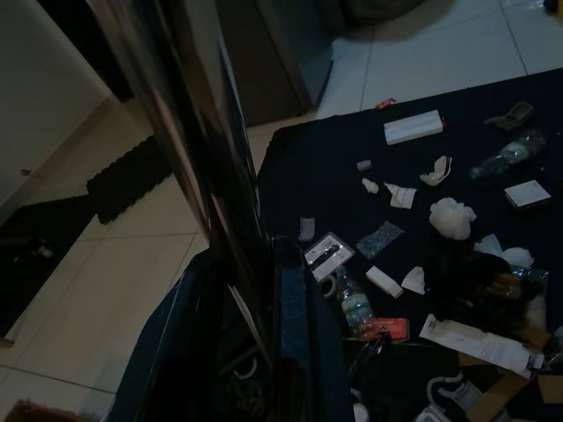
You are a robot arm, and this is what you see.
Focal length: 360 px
Q: Camera-to-pixel 438,240 range?
A: 82.5 cm.
Q: How far off is pixel 434,316 from whoever took this picture?
A: 68.8 cm.
Q: From where the camera sits, does pixel 544,396 lie nearer than pixel 154,120?
A: No.
Q: More than 30 cm between the camera and pixel 496,353?
A: Yes.
